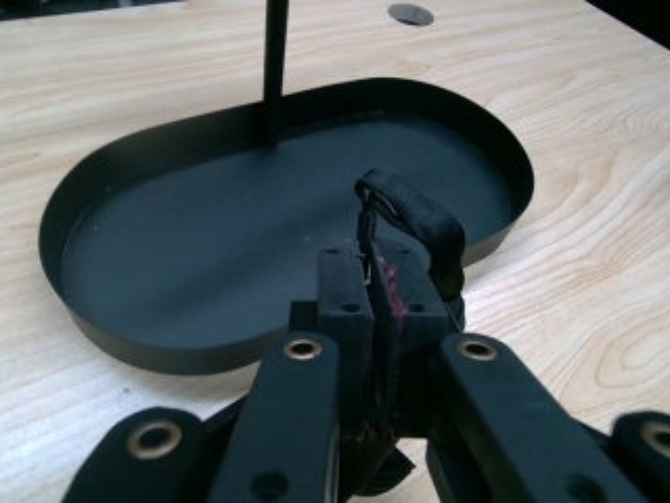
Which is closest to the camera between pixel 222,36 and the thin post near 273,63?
The thin post near 273,63 is the nearer one.
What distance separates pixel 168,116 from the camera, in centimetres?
It's about 32.2 centimetres away.
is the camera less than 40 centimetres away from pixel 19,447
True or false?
true
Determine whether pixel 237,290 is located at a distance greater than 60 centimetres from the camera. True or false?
false
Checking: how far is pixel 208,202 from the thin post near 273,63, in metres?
Somewhere around 0.090 metres.
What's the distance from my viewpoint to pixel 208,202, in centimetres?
Estimated at 27.5 centimetres.
